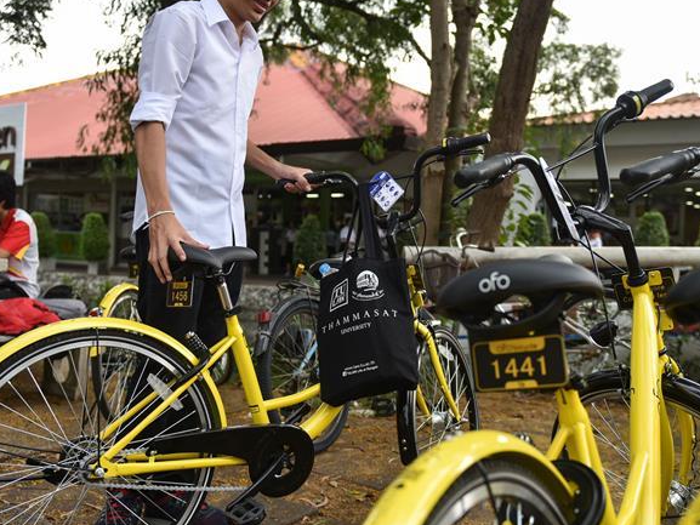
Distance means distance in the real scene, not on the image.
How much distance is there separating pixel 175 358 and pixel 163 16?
3.38 ft

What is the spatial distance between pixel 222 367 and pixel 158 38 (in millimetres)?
1060

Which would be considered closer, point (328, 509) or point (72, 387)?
point (328, 509)

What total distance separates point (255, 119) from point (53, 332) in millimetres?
13235

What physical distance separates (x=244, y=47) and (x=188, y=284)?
0.84 m

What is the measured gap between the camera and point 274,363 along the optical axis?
364cm

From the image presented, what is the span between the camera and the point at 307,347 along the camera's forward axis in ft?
11.9

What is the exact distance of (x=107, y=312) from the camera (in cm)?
492

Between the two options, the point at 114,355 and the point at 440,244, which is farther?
the point at 440,244

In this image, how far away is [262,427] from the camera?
7.66ft

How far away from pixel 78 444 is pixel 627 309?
1.53 m

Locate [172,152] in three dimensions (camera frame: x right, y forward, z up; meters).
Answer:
(-0.56, 2.54, 0.35)

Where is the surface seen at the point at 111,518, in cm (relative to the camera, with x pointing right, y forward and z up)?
(-70, 238, -75)

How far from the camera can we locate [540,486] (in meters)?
1.18

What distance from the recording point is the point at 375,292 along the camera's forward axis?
2.37 metres

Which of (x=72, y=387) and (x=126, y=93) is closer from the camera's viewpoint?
(x=72, y=387)

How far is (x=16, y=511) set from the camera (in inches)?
100

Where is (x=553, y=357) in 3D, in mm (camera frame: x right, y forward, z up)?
(345, 1323, -160)

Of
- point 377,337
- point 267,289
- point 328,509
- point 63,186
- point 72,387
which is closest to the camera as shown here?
point 377,337

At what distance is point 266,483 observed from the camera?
94.0 inches

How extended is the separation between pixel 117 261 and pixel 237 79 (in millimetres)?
18701

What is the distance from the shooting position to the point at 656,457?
5.15 feet

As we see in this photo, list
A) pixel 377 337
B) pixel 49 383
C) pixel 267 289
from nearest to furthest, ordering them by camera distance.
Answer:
pixel 377 337
pixel 49 383
pixel 267 289
